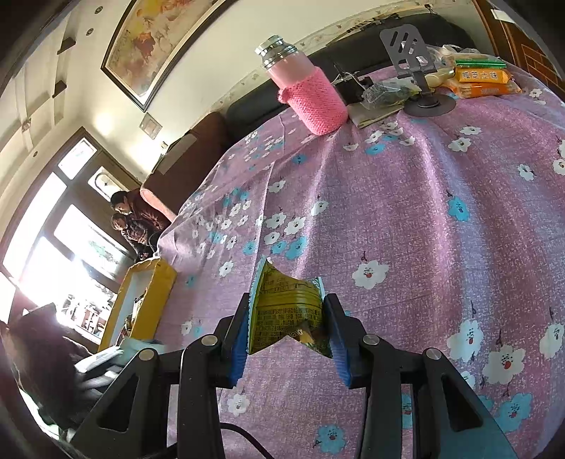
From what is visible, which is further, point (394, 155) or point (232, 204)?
point (232, 204)

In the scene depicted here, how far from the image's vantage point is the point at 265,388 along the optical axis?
140 mm

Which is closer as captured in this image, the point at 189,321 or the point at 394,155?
the point at 394,155

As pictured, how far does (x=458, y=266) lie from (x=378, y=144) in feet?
0.571

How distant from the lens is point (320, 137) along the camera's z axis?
0.325 m

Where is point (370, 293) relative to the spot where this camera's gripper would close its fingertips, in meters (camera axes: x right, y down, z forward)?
(0.055, -0.002, 0.011)

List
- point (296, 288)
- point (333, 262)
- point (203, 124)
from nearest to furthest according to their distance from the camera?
point (296, 288) → point (333, 262) → point (203, 124)

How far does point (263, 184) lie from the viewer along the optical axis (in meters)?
0.320

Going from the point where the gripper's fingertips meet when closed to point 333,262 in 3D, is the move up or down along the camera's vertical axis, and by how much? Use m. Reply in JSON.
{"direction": "up", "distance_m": 0.021}

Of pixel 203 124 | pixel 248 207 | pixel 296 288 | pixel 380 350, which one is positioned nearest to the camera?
pixel 380 350

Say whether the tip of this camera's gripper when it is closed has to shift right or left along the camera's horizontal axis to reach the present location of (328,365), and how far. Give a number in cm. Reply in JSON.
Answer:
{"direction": "right", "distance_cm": 2.6}

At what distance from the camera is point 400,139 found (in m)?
0.200

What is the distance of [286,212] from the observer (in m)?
0.254

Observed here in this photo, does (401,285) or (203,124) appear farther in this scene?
(203,124)

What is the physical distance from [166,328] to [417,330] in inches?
12.68

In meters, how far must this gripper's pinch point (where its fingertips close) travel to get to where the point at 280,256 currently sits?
0.091

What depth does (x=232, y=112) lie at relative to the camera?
1.445 m

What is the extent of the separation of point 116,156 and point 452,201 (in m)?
3.908

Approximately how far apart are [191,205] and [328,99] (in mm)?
419

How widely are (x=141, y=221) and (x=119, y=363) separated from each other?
2.614m

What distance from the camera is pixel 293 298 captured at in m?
0.105

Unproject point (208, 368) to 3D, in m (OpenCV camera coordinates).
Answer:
(-0.028, 0.044, 0.064)

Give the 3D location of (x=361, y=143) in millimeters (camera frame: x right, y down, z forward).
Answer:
(92, -126, 244)

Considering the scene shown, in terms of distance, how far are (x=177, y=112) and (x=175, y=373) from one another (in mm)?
2409

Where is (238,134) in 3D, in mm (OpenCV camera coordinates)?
(-386, -853, 1529)

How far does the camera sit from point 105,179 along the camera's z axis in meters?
2.332

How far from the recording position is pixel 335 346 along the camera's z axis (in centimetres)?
8.3
